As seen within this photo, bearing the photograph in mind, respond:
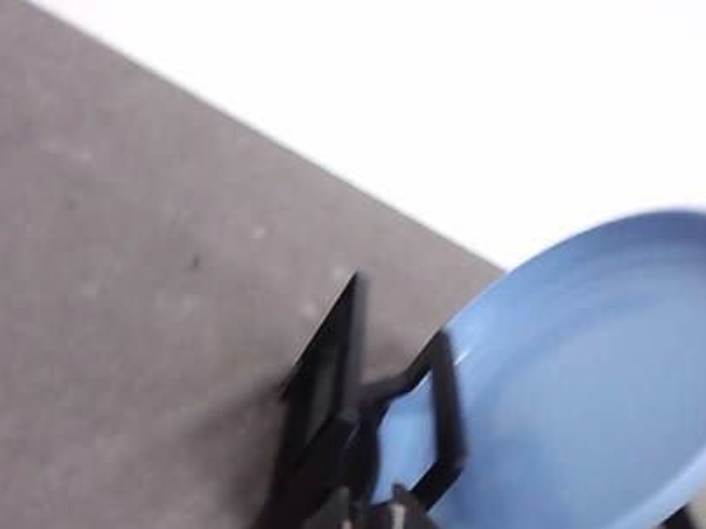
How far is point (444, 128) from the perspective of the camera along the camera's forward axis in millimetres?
722

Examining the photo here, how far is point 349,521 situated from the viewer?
111 mm

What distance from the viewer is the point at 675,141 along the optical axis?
71.2 cm

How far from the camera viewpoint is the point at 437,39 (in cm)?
68.8

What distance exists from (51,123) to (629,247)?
1.218ft

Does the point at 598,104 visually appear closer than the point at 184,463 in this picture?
No

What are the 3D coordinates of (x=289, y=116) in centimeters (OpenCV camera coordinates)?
(-5.6, -13.2, 72.7)

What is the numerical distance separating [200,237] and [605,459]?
0.295m

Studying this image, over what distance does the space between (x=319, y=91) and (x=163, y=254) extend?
29.8cm

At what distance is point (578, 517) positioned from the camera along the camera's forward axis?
0.949ft

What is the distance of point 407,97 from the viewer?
0.712 metres

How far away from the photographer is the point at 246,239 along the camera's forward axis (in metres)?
0.541

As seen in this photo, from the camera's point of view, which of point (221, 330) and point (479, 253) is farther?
point (479, 253)

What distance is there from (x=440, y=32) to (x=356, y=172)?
0.471 feet

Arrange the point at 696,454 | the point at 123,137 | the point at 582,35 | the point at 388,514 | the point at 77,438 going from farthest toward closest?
the point at 582,35 → the point at 123,137 → the point at 77,438 → the point at 696,454 → the point at 388,514

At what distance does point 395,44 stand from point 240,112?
150 millimetres

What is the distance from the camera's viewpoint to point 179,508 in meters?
0.314

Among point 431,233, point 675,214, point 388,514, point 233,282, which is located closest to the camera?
point 388,514

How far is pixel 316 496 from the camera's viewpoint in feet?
1.005

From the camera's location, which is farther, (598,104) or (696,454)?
(598,104)

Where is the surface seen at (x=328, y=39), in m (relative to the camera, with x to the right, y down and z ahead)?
(-0.021, -0.191, 0.695)

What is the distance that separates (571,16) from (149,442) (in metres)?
0.511

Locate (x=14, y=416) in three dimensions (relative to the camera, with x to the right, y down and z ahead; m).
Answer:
(-0.132, 0.059, 0.311)
